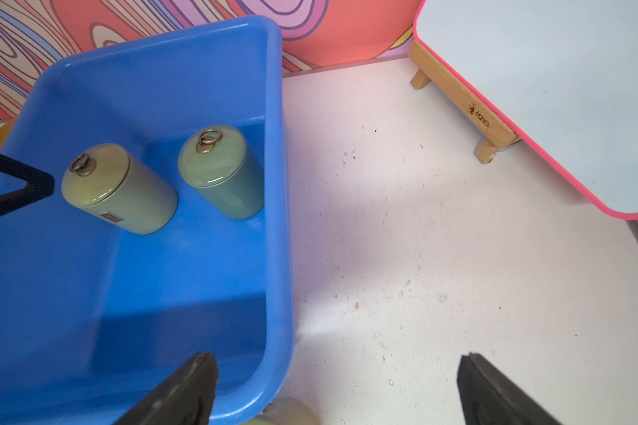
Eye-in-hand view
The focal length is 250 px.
Q: is the grey canister near x=109, y=185 over 0.2 metres wide
Format: JSON
A: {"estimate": false}
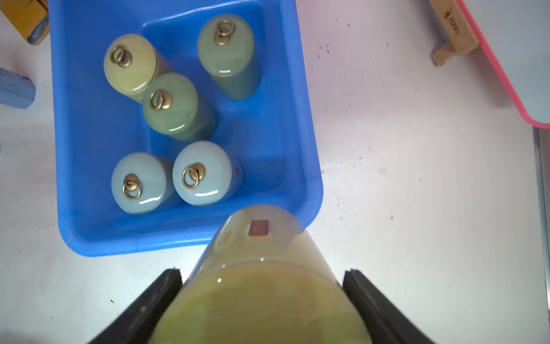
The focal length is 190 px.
Q: is the tea canister near x=134, y=63 over 0.04 metres wide
Format: JSON
A: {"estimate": true}
